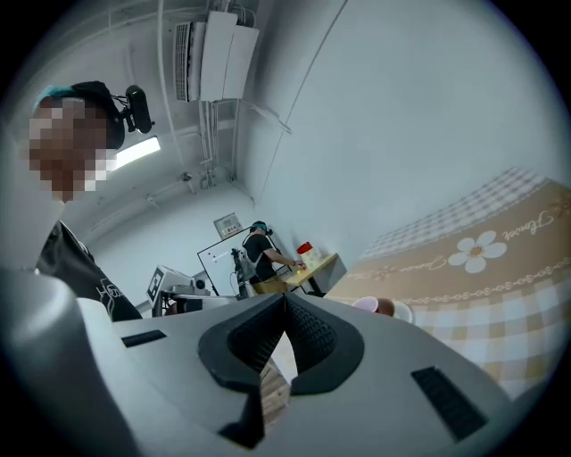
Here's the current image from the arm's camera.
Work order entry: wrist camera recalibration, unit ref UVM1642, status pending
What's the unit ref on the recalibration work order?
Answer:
The unit ref is UVM1642.
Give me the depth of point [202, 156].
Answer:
2.20 m
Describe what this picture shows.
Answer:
A fisheye gripper view of a white-walled room, with a patterned tablecloth on the right, a person with head-mounted gear on the left, and another person working at a table in the back.
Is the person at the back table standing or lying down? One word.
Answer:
Standing
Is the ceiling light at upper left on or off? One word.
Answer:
On
